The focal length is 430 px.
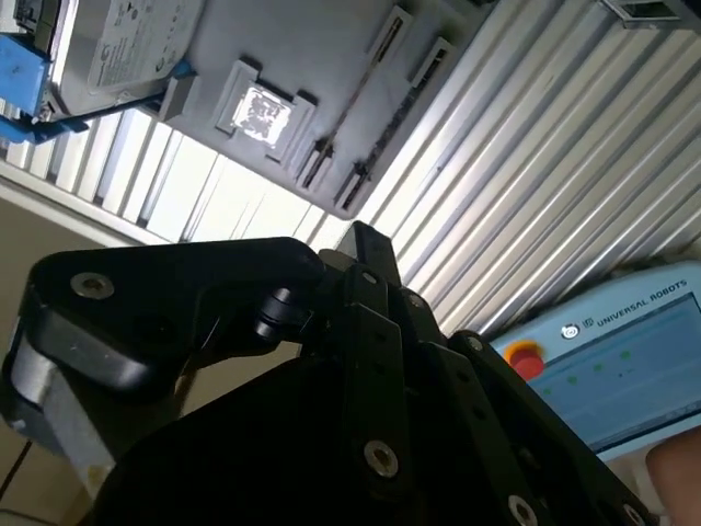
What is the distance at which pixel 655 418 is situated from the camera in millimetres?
458

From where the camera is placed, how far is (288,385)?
0.079m

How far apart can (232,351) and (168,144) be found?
303 millimetres

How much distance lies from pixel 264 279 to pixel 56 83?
0.165m

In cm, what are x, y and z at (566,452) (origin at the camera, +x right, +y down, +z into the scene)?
(4.3, 3.8, 8.5)

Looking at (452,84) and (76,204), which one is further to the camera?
(76,204)

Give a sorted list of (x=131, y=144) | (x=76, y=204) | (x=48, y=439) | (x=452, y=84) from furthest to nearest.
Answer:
1. (x=76, y=204)
2. (x=131, y=144)
3. (x=452, y=84)
4. (x=48, y=439)

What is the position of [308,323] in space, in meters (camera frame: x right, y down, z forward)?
(-0.010, 0.015, 0.109)

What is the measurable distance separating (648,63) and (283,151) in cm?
28.4

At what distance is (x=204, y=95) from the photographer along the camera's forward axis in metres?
0.325

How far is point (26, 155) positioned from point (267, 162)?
20.4cm

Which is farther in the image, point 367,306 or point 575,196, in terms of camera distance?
point 575,196

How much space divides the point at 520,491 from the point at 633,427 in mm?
509

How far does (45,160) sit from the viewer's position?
35.9 cm

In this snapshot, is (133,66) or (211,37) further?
(211,37)

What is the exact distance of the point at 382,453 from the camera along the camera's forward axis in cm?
6.5

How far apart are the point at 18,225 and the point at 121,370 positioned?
42.8cm

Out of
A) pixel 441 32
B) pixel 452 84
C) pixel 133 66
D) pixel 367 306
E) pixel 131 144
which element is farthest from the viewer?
pixel 131 144

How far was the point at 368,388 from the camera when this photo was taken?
75 millimetres

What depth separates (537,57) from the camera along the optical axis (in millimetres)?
319

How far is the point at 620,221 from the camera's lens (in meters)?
0.384

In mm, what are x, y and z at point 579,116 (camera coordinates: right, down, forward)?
(182, -115, 340)

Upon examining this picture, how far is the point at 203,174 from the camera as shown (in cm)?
36.4
